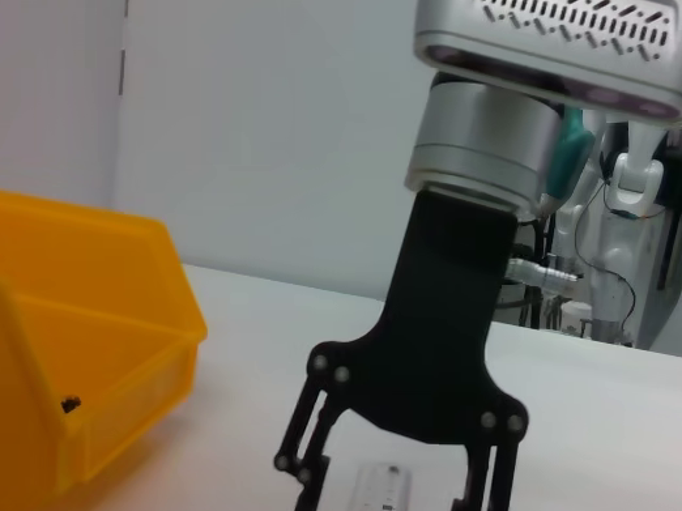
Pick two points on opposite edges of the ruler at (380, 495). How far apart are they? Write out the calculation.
Physical size ≈ 3.3 cm
Edge pixels: (350, 495), (409, 495)
Size in the image = 409 - 350 = 59 px
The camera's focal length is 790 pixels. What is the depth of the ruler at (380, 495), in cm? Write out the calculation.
Depth = focal length × physical size / size in the image = 790 × 3.3 / 59 = 44.2 cm
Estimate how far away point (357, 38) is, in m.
0.743
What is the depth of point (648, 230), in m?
1.898
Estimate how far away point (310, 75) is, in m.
0.758
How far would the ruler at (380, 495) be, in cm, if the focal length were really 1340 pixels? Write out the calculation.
Depth = focal length × physical size / size in the image = 1340 × 3.3 / 59 = 74.9 cm
